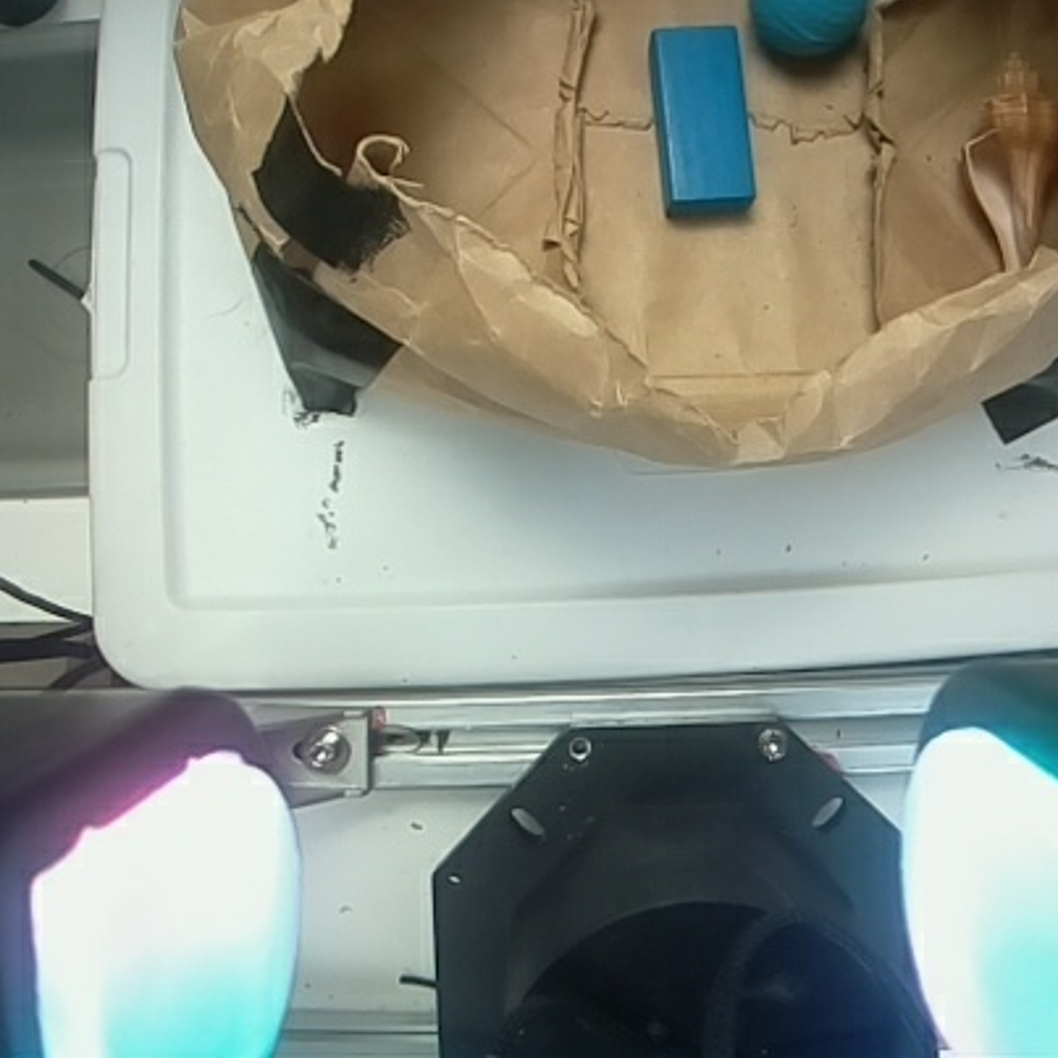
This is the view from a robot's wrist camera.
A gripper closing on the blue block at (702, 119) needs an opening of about 1.2 inches.
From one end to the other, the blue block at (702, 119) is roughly 2.6 inches.
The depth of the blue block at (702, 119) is 11.4 inches.
